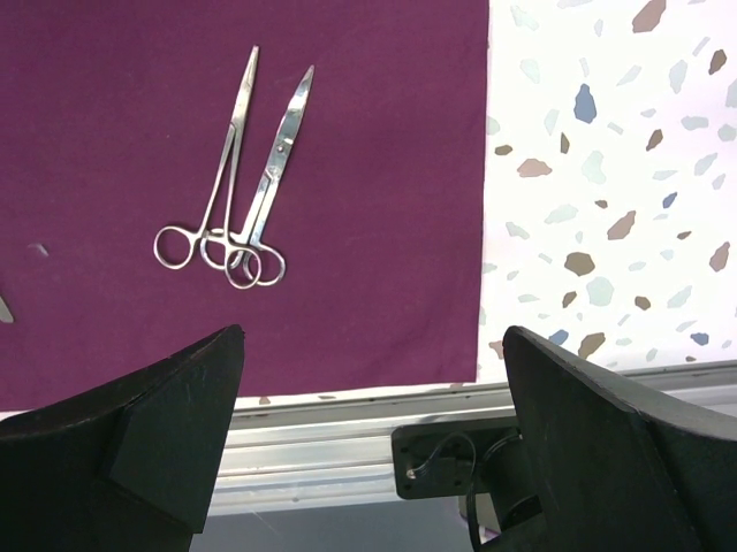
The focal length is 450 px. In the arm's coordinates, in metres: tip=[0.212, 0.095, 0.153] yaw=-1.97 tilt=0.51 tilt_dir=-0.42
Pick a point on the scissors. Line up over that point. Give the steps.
Scissors: pixel (255, 224)
Going straight down, the gripper lands at: (374, 228)
Gap right in the image: about -0.074 m
Gap up in the image: about 0.003 m
Image right, in the arm's axes = (cos(yaw), sin(yaw)) = (cos(-1.97), sin(-1.97)) = (-0.389, -0.921)
Image up, in the arm's axes = (-sin(yaw), cos(yaw)) = (0.921, -0.389)
Move = gap right * image right + gap up * image up = -0.074 * (-0.389, -0.921) + 0.003 * (0.921, -0.389) = (0.032, 0.067) m
New position = tip + move = (0.212, 0.095) + (0.032, 0.067) = (0.244, 0.162) m
Distance to move = sqrt(0.032^2 + 0.067^2) = 0.074 m
Lined up before the move (within 0.02 m)? 0.074 >= 0.02, so no
